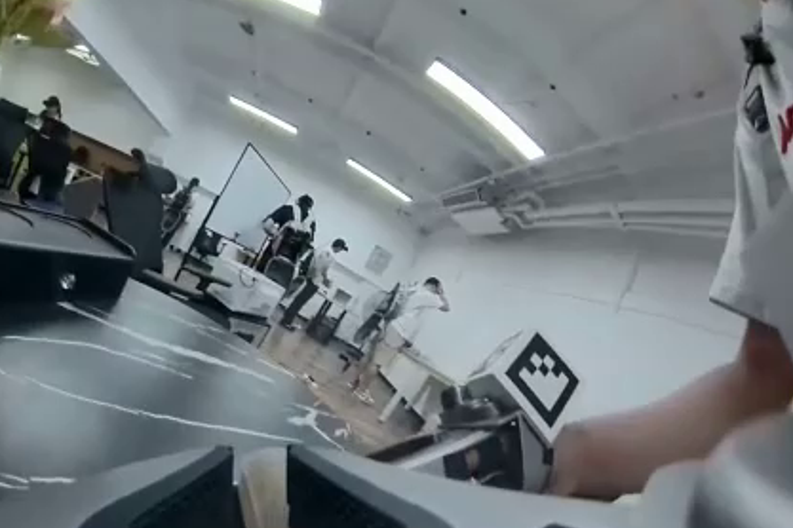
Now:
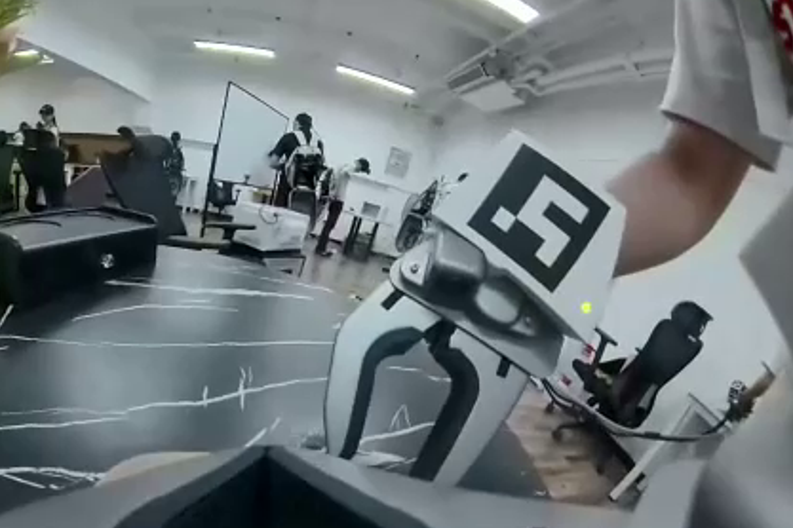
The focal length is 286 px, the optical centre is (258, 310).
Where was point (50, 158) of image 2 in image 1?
[58, 152]
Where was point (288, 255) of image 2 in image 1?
[254, 320]
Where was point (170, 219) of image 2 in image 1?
[150, 254]
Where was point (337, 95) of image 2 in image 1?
[341, 186]
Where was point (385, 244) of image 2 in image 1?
[347, 332]
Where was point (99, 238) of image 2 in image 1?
[67, 254]
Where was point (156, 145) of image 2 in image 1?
[162, 178]
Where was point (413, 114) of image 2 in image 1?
[403, 221]
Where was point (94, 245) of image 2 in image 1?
[58, 260]
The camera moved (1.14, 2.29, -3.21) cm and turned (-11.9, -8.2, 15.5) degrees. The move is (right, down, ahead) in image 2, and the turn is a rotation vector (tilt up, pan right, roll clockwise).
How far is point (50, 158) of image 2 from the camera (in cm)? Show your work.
Same point in image 1: (58, 152)
Lens distortion: too large to triangulate
Depth ≈ 197.4 cm
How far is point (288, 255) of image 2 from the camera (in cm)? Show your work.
Same point in image 1: (254, 320)
Lens distortion: small
Corrected for the turn = (254, 320) rotated by (11.9, 8.2, -15.5) degrees = (290, 256)
Shift in x = 290 - 288 = 2 px, too small to triangulate
Depth ≈ 185.7 cm
